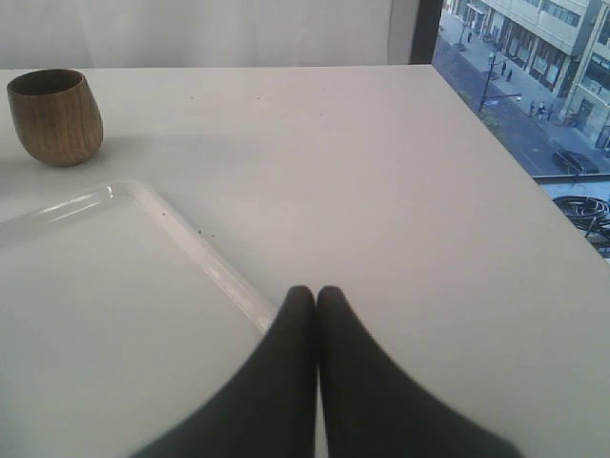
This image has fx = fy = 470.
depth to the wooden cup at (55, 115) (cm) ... 42.1
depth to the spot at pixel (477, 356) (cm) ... 28.5
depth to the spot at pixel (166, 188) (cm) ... 43.2
